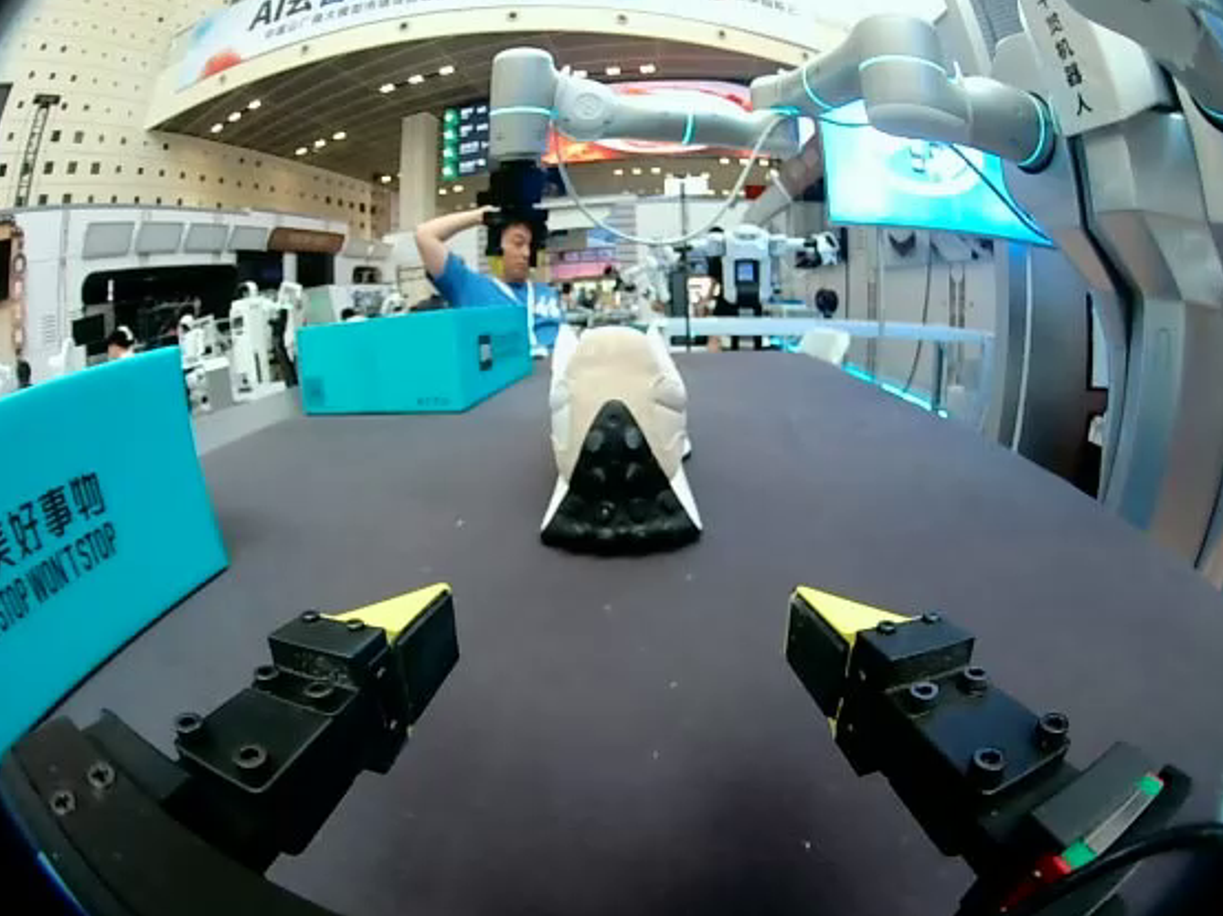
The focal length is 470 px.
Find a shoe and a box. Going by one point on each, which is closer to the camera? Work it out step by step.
Shoe: pixel (621, 499), depth ≈ 24.7 cm
Box: pixel (431, 360), depth ≈ 59.2 cm
Comparison: 24.7 < 59.2
Answer: shoe
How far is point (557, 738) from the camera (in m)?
0.13
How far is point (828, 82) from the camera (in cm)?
53.6
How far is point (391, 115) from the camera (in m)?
5.38
